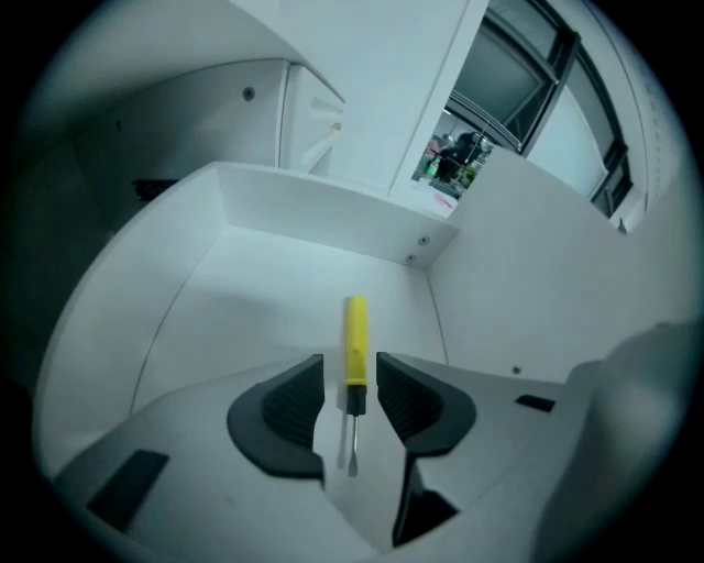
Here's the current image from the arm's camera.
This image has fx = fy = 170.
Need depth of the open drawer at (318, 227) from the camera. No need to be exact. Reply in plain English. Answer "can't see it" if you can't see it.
I'd say 19 centimetres.
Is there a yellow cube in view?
No.
